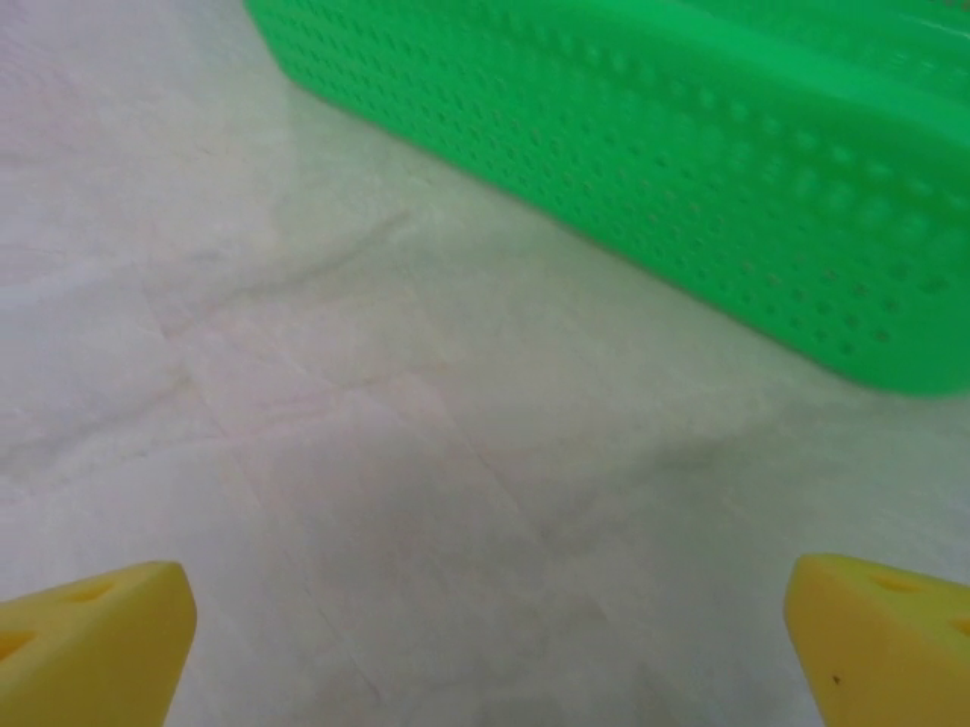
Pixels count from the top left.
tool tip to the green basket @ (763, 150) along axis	6.7cm
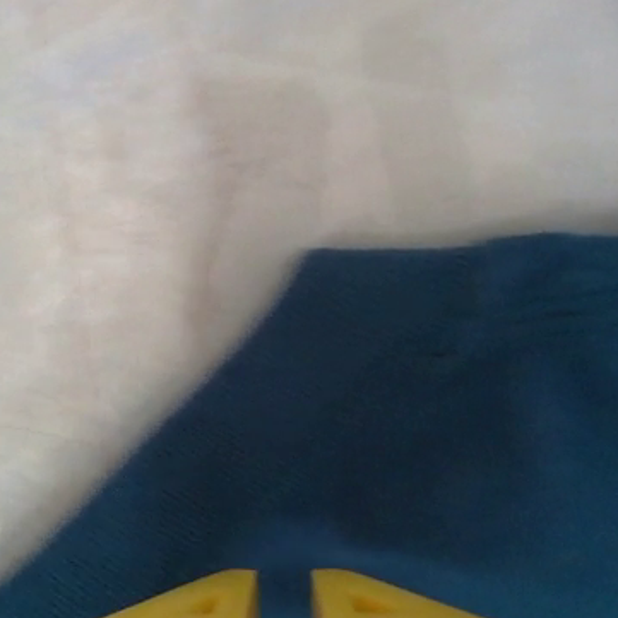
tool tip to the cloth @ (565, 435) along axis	1.9cm
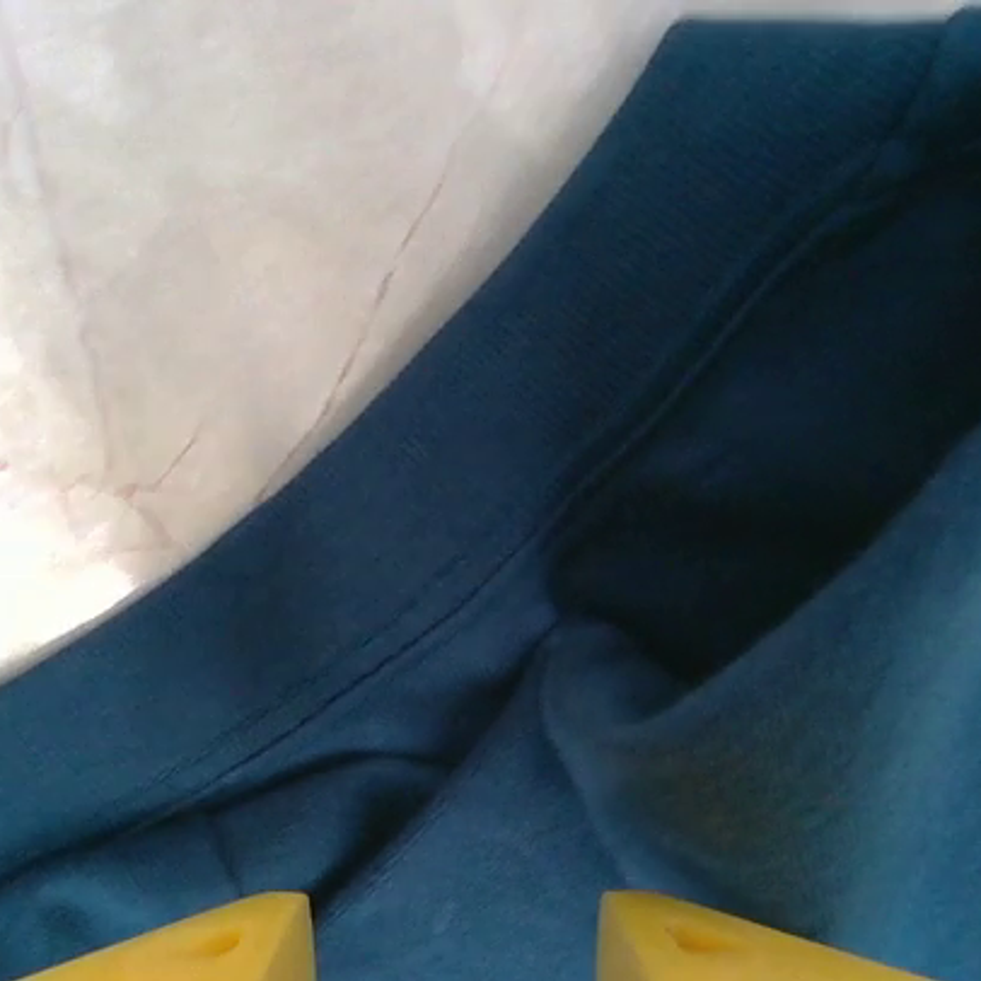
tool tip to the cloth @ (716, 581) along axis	2.7cm
